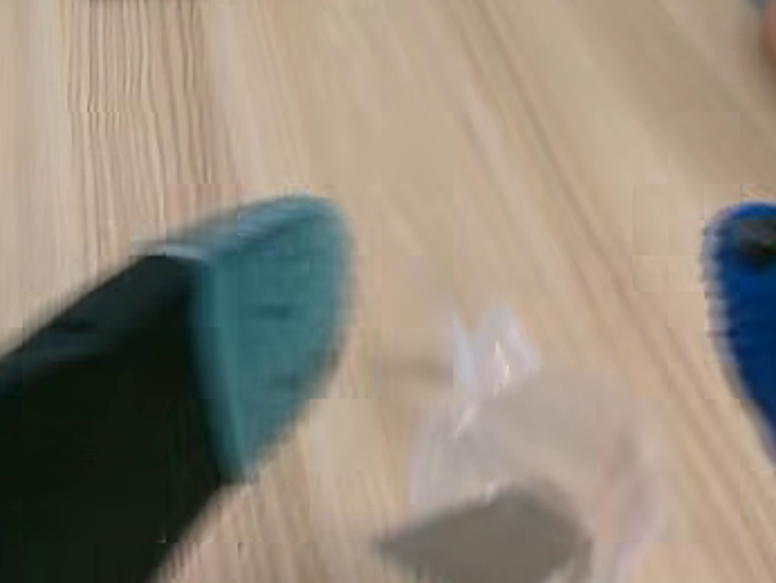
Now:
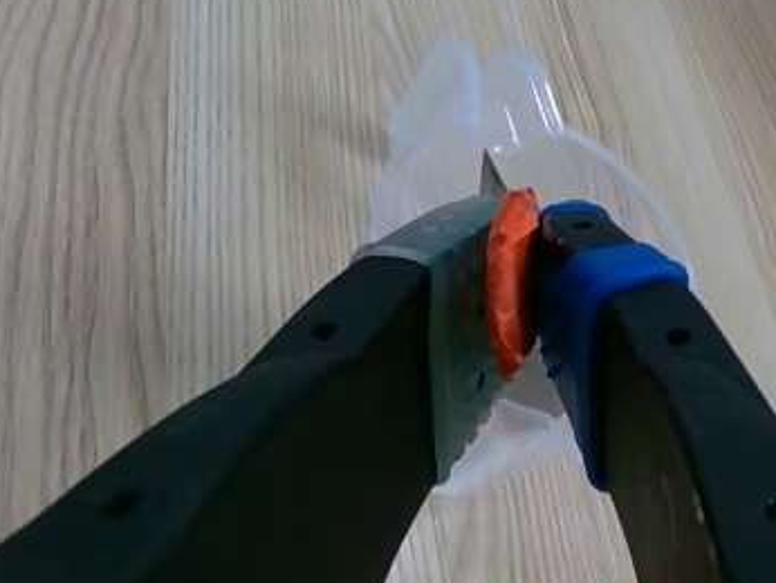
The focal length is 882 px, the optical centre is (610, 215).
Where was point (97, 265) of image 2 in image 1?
[269, 536]
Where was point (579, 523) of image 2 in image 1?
out of view
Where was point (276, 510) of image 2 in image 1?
on the gripper
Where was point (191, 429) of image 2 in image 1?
on the gripper
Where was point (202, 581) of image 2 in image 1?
on the gripper
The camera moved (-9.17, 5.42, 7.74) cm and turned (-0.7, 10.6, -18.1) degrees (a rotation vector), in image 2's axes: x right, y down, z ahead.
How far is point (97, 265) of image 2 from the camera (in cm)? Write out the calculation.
Match in image 1: (269, 536)
Lens distortion: small
With the camera's turn undone = (269, 536) rotated by (0.7, -10.6, 18.1) degrees = (-25, 396)
Shift in y = 396 - 265 = 131 px
Pixels from centre = 396 - 215 = 181 px
Depth = (focal length × move down - pixels from centre × move ahead) / shift = (882 × 5.42 - 181 × 7.74) / 131 = (4780.44 - 1400.94) / 131 = 3379.5 / 131 = 25.8 cm
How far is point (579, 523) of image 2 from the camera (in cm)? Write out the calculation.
Match in image 1: out of view, so can't triangulate
Estimated depth ≈ 28.8 cm
